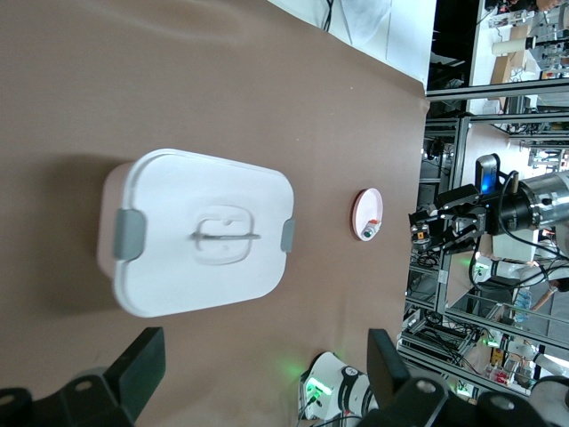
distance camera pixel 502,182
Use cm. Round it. 54
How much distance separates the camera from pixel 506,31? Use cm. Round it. 217
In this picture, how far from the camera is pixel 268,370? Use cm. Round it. 94
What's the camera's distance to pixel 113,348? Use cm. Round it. 60
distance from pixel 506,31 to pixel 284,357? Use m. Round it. 2.42
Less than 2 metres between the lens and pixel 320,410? Yes
